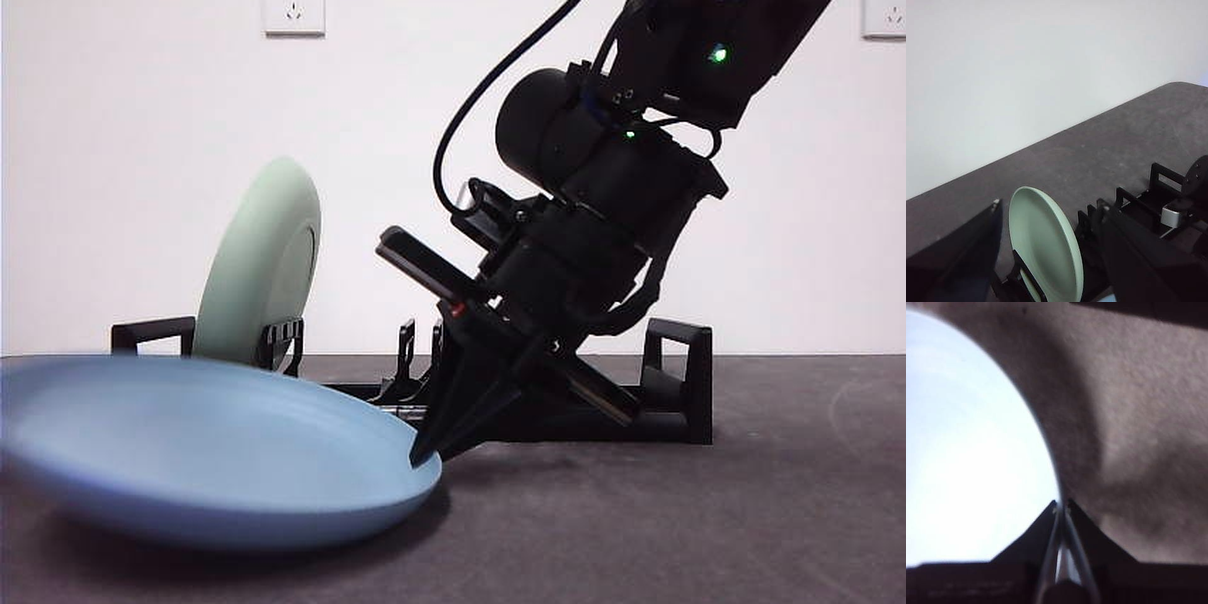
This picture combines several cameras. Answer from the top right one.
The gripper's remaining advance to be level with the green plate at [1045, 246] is 0.271 metres.
